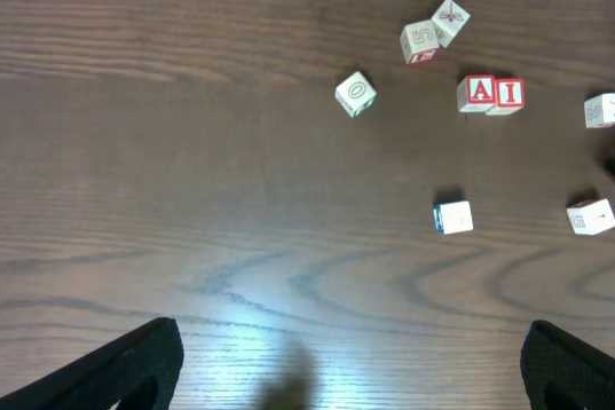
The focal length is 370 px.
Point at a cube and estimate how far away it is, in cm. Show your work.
Location: (418, 39)
Opposite edges: (402, 46), (437, 37)
Size in pixels = sqrt((437 - 402)**2 + (46 - 37)**2) = 36 px
True size ~ 3.5 cm
Depth = focal length * true size / size in pixels = 370 * 3.5 / 36 = 36.0 cm
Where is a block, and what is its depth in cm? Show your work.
Location: (606, 108)
Opposite edges: (605, 94), (609, 126)
Size in pixels = sqrt((609 - 605)**2 + (126 - 94)**2) = 32 px
True size ~ 3.4 cm
Depth = focal length * true size / size in pixels = 370 * 3.4 / 32 = 39.3 cm
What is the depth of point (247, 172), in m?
0.40
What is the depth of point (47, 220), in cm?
38.4
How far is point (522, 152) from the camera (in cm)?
41.3
